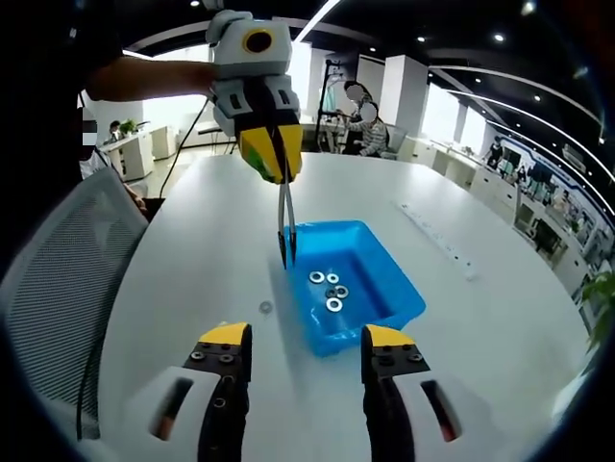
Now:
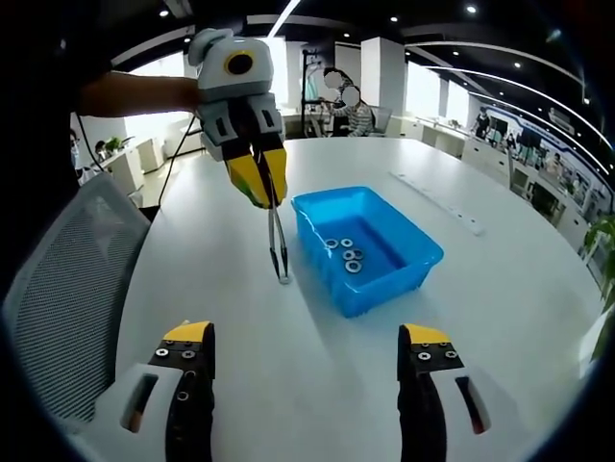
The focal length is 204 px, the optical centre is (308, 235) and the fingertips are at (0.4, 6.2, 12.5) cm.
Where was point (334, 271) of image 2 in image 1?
[314, 309]
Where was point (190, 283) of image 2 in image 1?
[178, 292]
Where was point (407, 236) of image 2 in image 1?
[394, 282]
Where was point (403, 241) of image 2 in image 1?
[388, 285]
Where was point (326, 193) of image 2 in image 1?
[319, 225]
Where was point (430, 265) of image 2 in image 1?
[409, 317]
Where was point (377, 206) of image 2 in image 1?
[369, 244]
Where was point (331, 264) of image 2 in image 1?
[311, 300]
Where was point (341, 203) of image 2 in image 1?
[333, 236]
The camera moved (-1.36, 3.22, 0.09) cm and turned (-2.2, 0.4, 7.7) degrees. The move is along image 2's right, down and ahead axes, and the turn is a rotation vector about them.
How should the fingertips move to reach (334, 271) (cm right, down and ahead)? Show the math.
In image 1: (314, 309)
Lens distortion: too large to triangulate
Depth by eye ≈ 17.7 cm
Right of the camera = (x - centre x) * depth / focal length = (334 - 308) * 17.7 / 204 = 2.3 cm
Down from the camera = (y - centre y) * depth / focal length = (271 - 235) * 17.7 / 204 = 3.1 cm
Offset = (right, down, depth) - fingertips = (2.3, 3.1, 17.7) - (0.4, 6.2, 12.5) = (1.9, -3.1, 5.2) cm
Would the fingertips close on that exact spot? no
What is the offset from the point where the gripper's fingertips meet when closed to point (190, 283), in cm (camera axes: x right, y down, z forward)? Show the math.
In image 1: (178, 292)
Lens distortion: too large to triangulate
Depth by eye ≈ 21.4 cm
Right of the camera ≈ -14.4 cm
Down from the camera ≈ 5.9 cm
Offset = (right, down, depth) - fingertips = (-14.4, 5.9, 21.4) - (0.4, 6.2, 12.5) = (-14.8, -0.3, 8.9) cm
Would the fingertips close on that exact spot? no
